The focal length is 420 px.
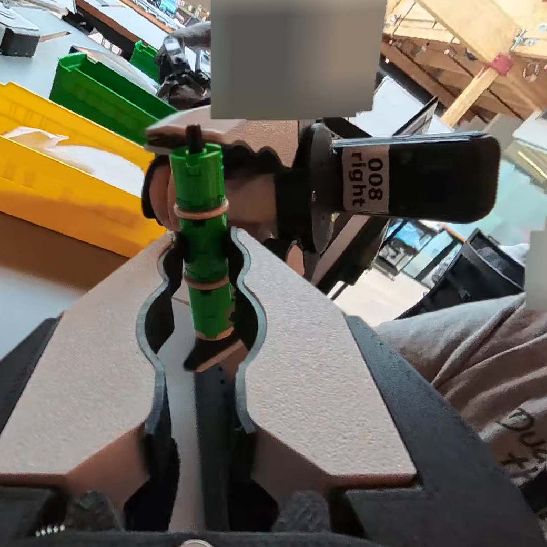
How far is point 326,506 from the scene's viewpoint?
0.205 ft

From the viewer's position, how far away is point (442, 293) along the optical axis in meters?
2.036

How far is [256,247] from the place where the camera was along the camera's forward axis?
121 mm

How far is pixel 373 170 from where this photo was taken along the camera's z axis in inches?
10.01

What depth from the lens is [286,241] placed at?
0.714 ft

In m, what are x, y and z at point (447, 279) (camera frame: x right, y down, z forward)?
(0.744, 0.020, 2.011)

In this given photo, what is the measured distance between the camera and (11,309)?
0.395 metres

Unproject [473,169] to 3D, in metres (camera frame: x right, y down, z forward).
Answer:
(0.094, -0.051, 0.223)

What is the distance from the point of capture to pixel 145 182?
0.248 m

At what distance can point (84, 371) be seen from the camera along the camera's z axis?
7.7cm

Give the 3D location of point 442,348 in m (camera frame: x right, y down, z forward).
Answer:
(0.155, 0.071, 0.431)

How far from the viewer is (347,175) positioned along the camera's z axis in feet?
0.873
